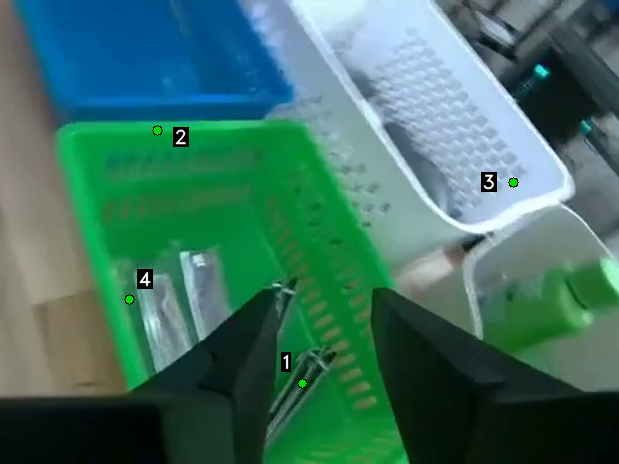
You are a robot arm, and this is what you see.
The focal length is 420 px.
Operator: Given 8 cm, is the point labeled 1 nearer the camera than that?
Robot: No.
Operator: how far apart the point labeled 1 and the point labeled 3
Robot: 19.5 cm.
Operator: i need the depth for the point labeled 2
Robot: 16.1 cm.
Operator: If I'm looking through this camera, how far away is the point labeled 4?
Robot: 17.5 cm.
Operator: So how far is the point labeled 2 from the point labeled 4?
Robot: 7.2 cm.
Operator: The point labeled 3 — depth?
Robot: 28.2 cm.
